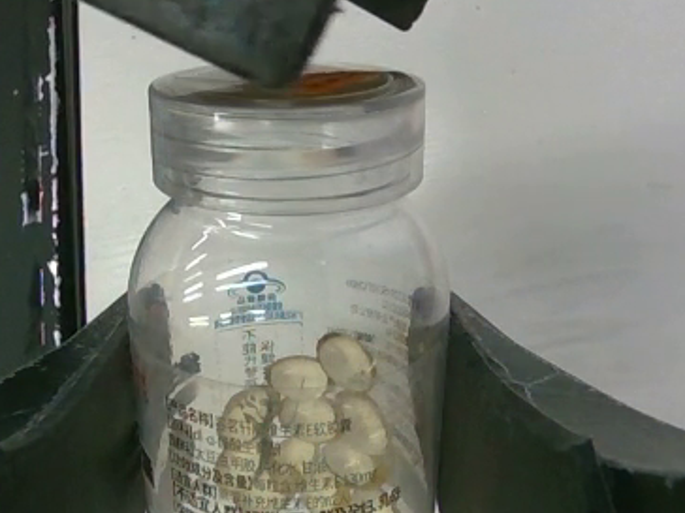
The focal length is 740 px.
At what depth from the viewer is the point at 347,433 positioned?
101 mm

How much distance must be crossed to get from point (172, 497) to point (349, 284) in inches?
1.64

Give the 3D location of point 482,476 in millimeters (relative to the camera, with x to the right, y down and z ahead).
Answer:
(19, 29, 101)

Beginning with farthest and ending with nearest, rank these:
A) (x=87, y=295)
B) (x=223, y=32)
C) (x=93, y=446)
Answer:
1. (x=87, y=295)
2. (x=93, y=446)
3. (x=223, y=32)

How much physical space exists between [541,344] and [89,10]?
300 mm

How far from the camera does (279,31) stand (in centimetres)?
6.1

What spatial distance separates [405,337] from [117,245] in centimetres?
29.0

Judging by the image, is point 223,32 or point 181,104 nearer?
point 223,32

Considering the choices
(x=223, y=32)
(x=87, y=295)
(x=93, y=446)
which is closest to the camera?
(x=223, y=32)

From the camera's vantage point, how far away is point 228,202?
0.313 ft

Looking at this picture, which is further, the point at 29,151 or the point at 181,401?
the point at 29,151

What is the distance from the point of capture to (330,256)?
98 mm

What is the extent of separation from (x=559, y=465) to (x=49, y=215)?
0.35 m

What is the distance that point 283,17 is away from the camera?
0.06m

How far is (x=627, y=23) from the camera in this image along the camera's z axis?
343mm

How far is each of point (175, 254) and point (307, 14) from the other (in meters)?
0.05

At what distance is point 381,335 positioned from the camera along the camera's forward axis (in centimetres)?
10.2

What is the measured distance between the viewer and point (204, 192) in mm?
96

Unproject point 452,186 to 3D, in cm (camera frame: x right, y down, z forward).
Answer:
(5.1, -3.2, 34.2)

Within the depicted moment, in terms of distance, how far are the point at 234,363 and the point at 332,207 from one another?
0.03m

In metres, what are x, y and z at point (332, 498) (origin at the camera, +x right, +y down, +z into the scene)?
(-0.002, 0.033, 0.102)

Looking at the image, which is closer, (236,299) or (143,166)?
(236,299)

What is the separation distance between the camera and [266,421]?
3.89 inches
